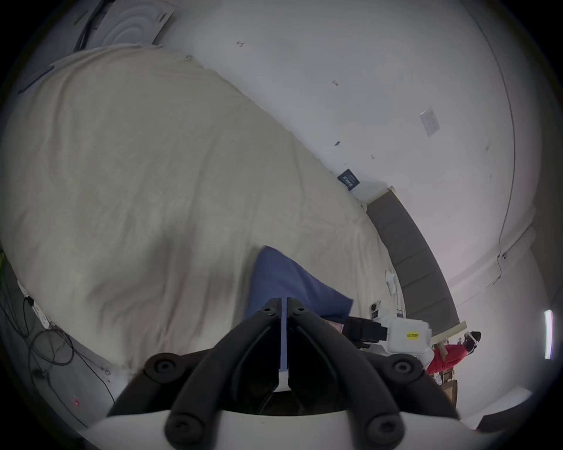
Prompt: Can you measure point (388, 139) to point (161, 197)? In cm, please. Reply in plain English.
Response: The distance of point (388, 139) from point (161, 197) is about 141.5 centimeters.

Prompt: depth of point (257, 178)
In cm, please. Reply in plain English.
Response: Relative to the camera, point (257, 178) sits at a depth of 36.0 centimeters.

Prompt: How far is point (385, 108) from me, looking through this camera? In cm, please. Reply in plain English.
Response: From the viewpoint of this photo, point (385, 108) is 83.8 centimeters away.

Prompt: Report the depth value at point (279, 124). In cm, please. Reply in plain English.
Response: Measured from the camera, point (279, 124) is 85.3 centimeters away.

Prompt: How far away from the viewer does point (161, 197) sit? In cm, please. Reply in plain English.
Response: In camera coordinates, point (161, 197) has a depth of 17.8 centimeters.

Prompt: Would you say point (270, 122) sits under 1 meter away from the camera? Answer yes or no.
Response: yes

